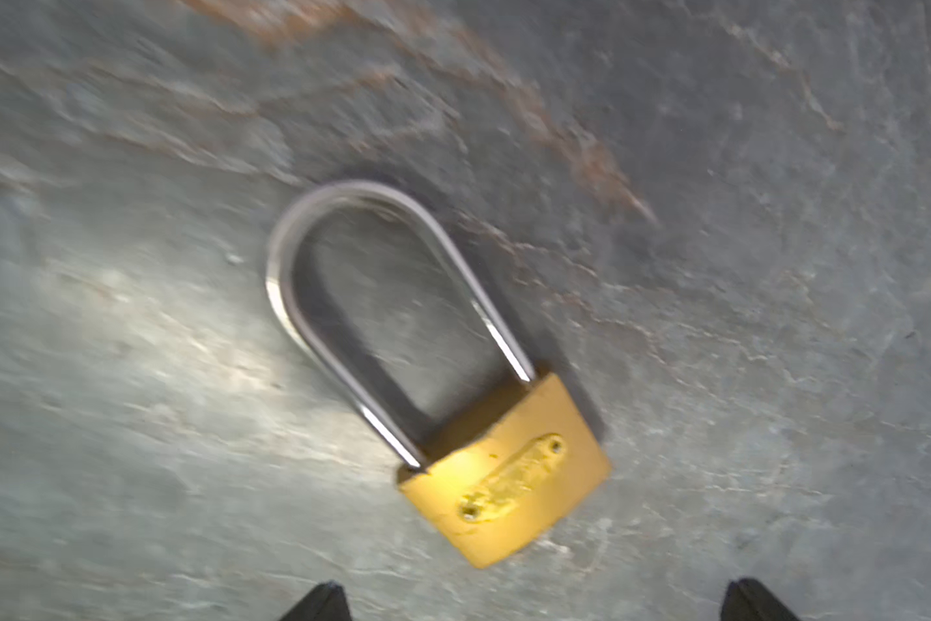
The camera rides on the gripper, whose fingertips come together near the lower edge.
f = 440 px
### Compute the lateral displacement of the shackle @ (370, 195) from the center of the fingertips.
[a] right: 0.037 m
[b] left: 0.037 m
[b]

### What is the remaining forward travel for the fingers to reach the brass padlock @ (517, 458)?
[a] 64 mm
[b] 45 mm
[b]

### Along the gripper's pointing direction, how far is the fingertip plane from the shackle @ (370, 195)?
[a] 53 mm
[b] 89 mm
[a]

